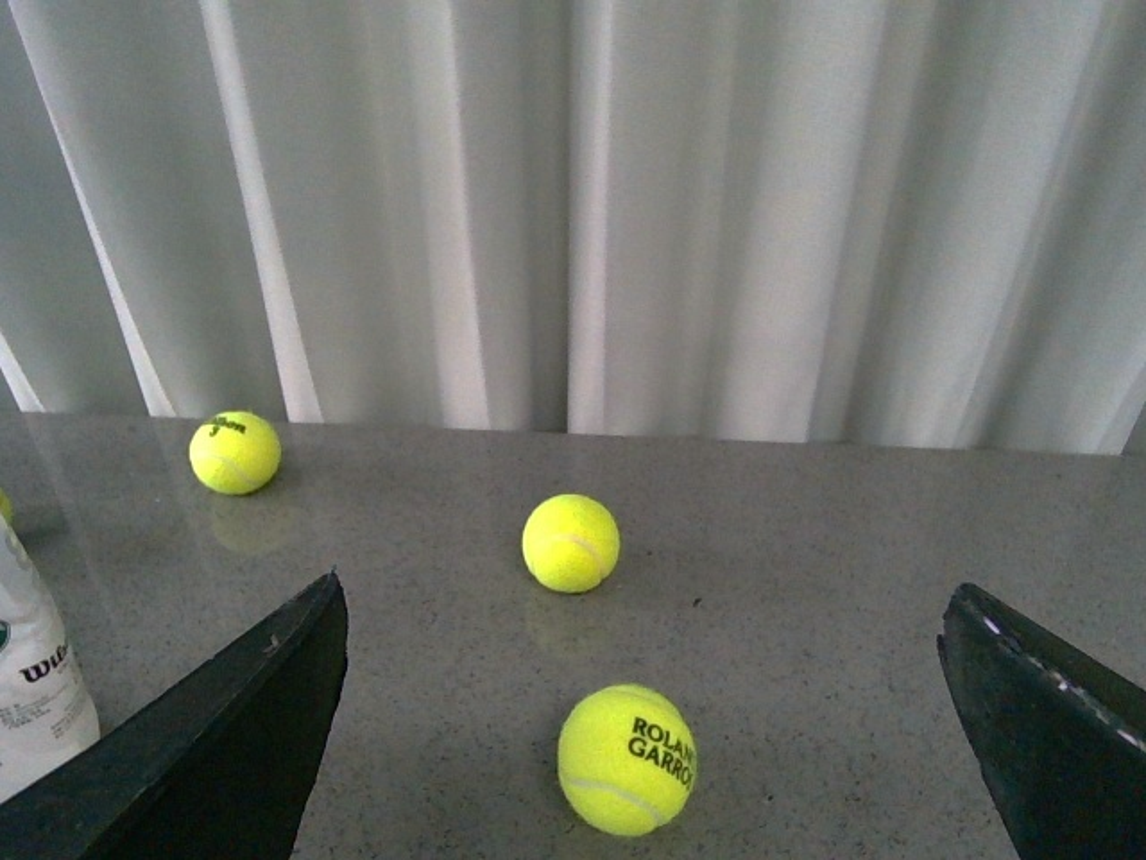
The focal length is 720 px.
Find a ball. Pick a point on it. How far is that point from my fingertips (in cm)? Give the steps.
Where the fingertips would meet: at (629, 599), depth ≈ 10.0 cm
Ball: at (627, 751), depth ≈ 32.1 cm
Forward = object depth - fingertip depth = 32.1 - 10.0 = 22.1 cm
Right of the fingertips ≈ 1.6 cm
Down from the fingertips ≈ 11.9 cm
Straight-line distance = sqrt(forward^2 + right^2 + down^2) = sqrt(22.1^2 + 1.6^2 + 11.9^2) = 25.2 cm
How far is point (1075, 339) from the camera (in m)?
0.657
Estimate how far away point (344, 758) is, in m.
0.383
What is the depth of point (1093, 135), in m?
0.564
